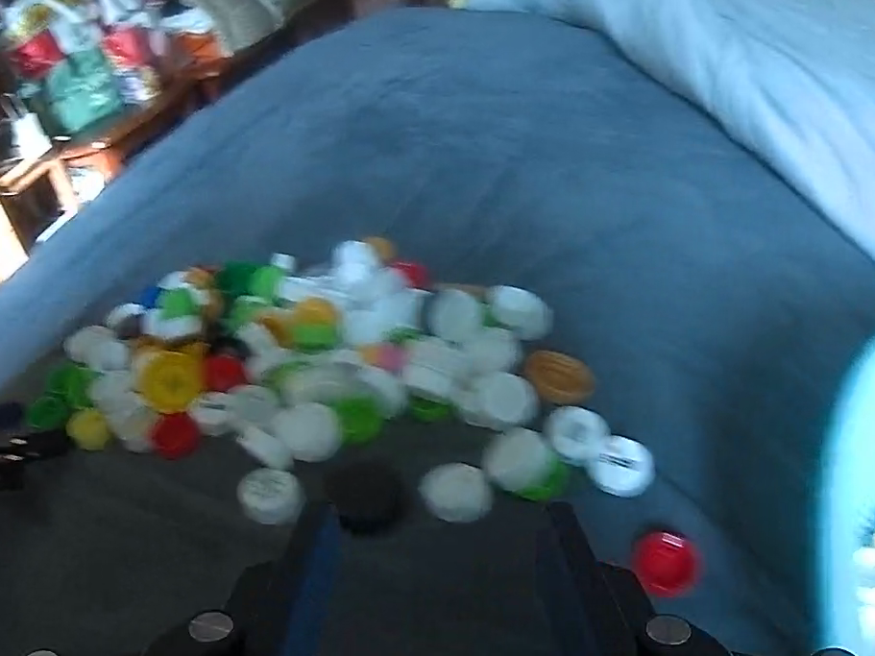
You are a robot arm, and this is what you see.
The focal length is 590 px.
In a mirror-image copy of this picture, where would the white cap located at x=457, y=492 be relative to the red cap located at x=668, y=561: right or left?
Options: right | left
right

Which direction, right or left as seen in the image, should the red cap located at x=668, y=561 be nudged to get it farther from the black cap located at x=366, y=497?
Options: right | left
right

